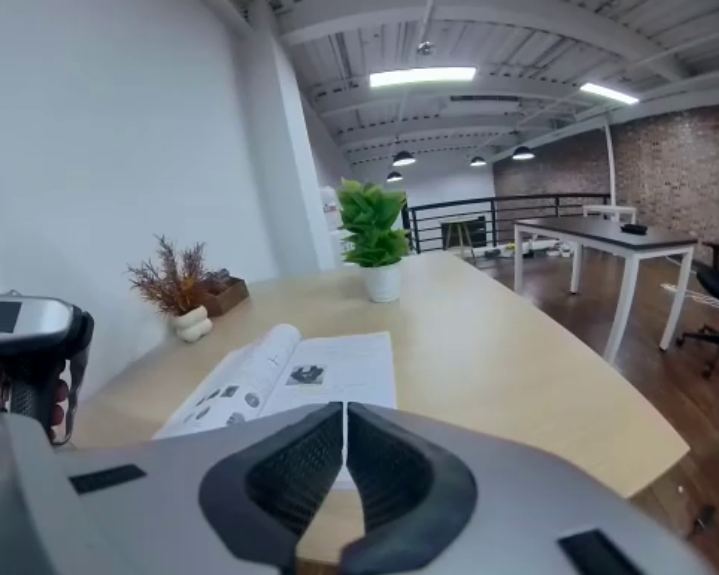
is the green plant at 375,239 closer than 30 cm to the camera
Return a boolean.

False

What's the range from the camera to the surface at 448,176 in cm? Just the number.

513.1

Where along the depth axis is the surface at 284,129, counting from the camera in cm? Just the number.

131.6

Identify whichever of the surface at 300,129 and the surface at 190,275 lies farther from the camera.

surface at 300,129

